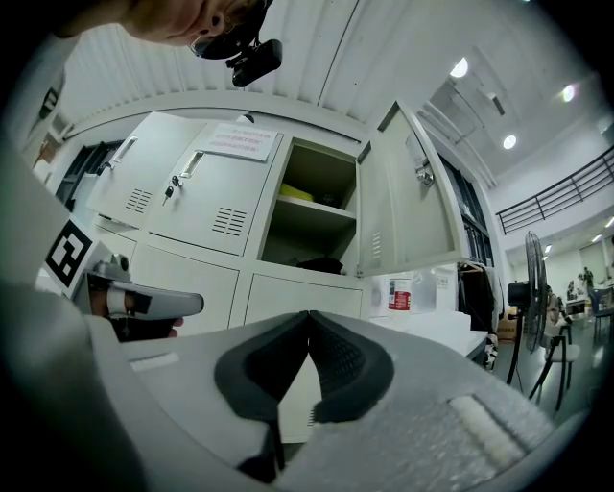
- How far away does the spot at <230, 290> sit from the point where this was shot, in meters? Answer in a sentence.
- The camera sees the spot at <230, 290> at a depth of 0.264 meters.
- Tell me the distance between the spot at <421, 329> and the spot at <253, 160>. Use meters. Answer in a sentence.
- The distance separating the spot at <421, 329> and the spot at <253, 160> is roughly 0.714 meters.
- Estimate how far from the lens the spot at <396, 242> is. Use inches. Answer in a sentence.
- The camera is separated from the spot at <396, 242> by 9.3 inches.
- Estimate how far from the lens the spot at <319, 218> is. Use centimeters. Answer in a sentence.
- In this image, the depth of the spot at <319, 218> is roughly 48.3 centimeters.
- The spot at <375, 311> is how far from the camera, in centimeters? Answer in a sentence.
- The depth of the spot at <375, 311> is 36.8 centimeters.
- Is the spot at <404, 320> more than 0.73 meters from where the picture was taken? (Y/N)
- N.
